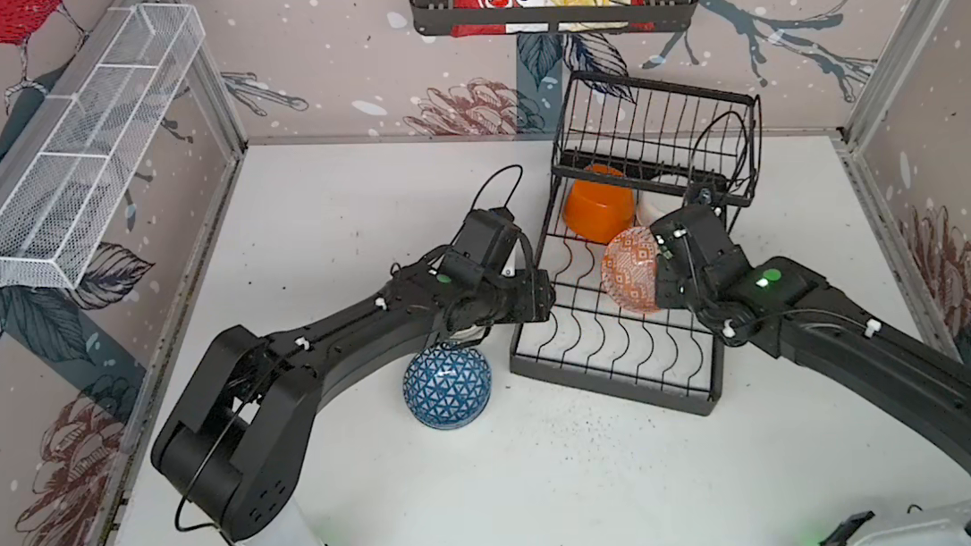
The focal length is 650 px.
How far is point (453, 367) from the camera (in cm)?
89.6
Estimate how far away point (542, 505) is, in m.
0.82
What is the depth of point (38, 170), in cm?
72.1
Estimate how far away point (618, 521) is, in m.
0.81
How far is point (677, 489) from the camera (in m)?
0.84
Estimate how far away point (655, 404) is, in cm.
88.9
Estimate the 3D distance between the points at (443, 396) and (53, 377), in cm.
48.0
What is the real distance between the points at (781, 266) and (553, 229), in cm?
51.0
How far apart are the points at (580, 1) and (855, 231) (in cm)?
62.3
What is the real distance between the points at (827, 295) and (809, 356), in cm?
5.8
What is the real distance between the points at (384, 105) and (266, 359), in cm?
79.2
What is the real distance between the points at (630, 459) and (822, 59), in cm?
77.2
